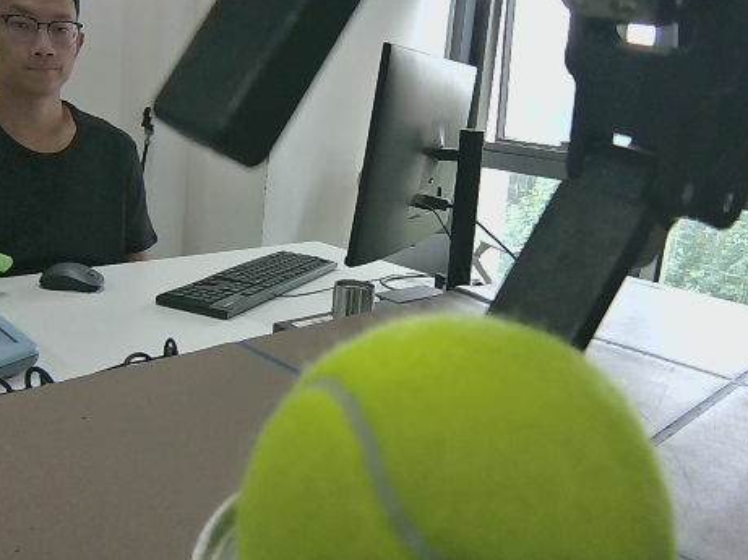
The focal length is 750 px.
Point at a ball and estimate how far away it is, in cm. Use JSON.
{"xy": [451, 466], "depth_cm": 15.0}
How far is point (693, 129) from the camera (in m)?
0.239
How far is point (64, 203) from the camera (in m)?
1.478
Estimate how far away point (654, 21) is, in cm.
21.4
